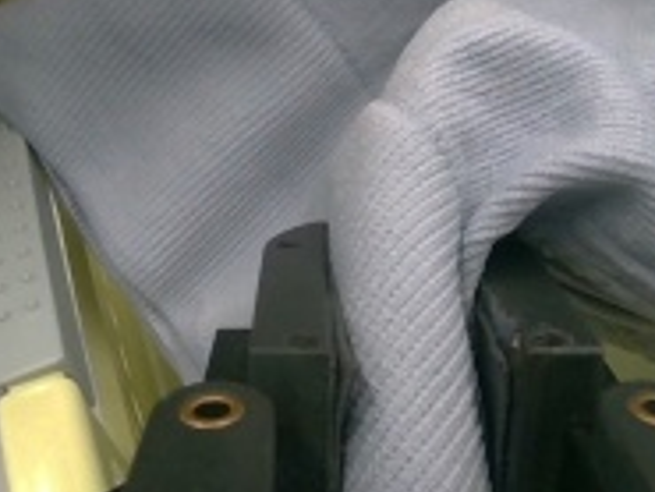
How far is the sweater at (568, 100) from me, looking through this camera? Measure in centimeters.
9.2 cm
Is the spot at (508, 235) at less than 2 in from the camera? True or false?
false
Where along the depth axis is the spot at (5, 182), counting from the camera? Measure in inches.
5.2 in
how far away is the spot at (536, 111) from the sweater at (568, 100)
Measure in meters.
0.004 m
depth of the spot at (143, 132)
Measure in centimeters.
13.5 cm
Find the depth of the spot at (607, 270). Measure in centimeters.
9.9 cm
